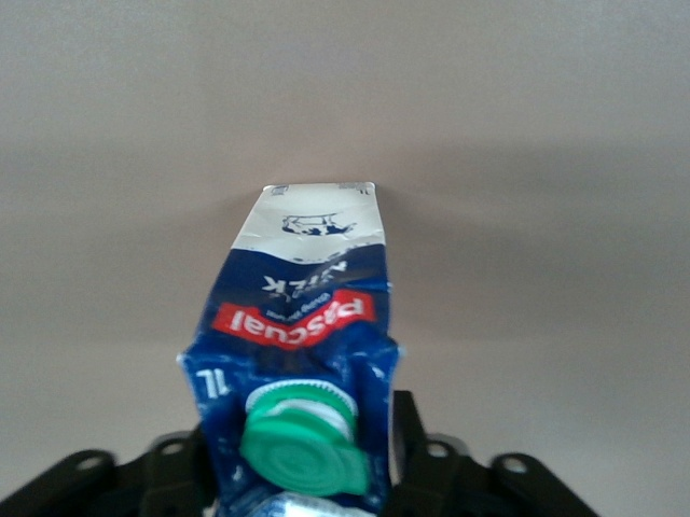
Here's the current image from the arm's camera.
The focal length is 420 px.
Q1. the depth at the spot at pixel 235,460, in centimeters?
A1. 11.9

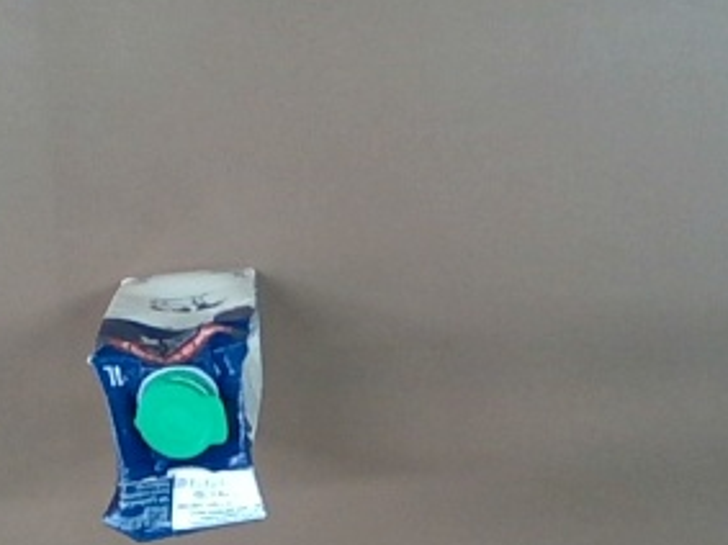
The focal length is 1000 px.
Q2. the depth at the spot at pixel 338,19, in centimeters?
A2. 53.9

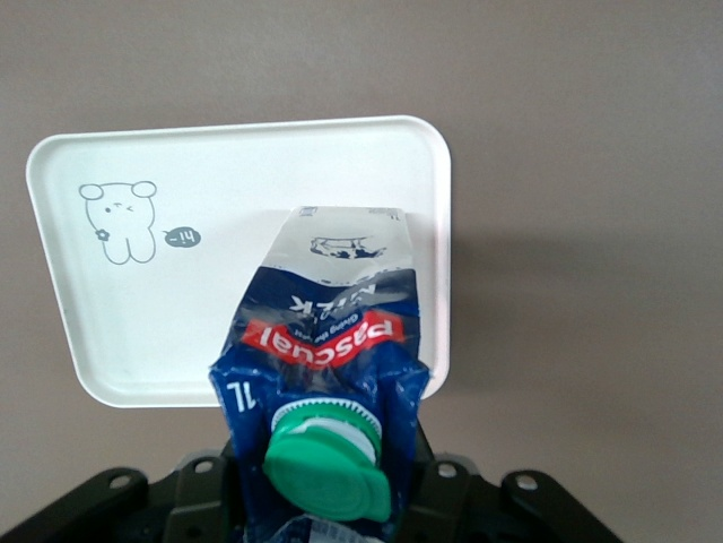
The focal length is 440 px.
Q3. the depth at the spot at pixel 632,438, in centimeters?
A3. 36.9

